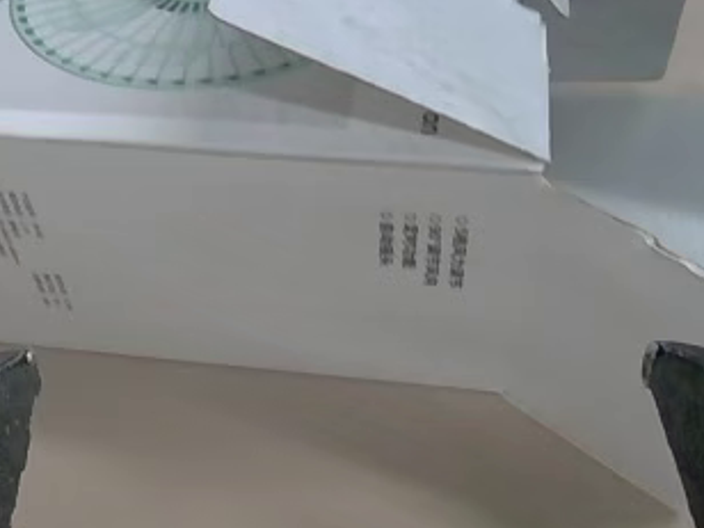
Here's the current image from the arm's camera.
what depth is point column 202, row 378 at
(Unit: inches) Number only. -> 10.1
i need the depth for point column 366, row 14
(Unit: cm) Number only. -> 20.1
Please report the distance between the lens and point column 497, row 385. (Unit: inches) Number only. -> 9.7
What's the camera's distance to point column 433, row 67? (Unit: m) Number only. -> 0.198
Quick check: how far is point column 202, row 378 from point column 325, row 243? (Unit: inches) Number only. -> 2.5
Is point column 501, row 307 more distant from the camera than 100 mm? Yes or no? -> yes
